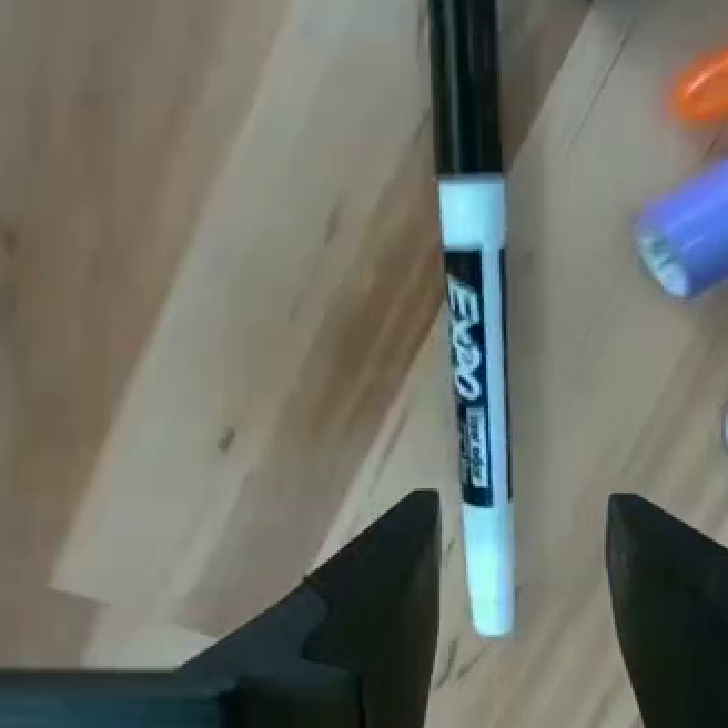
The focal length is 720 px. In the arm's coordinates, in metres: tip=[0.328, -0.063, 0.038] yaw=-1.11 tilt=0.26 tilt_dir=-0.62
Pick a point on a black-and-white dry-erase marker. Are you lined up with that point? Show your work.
Black-and-white dry-erase marker: pixel (469, 67)
Where the gripper would land: (491, 474)
Gap right in the picture ~ -0.006 m
Gap up in the picture ~ 0.070 m
Picture right, in the arm's axes = (cos(yaw), sin(yaw)) = (cos(-1.11), sin(-1.11)) = (0.445, -0.896)
Picture up, in the arm's axes = (-sin(yaw), cos(yaw)) = (0.896, 0.445)
Move = gap right * picture right + gap up * picture up = -0.006 * (0.445, -0.896) + 0.070 * (0.896, 0.445) = (0.060, 0.037) m
Goal = tip + move = (0.328, -0.063) + (0.060, 0.037) = (0.388, -0.026) m
Distance to move = sqrt(0.060**2 + 0.037**2) = 0.070 m
Lined up (within 0.02 m)? 0.070 >= 0.02, so no
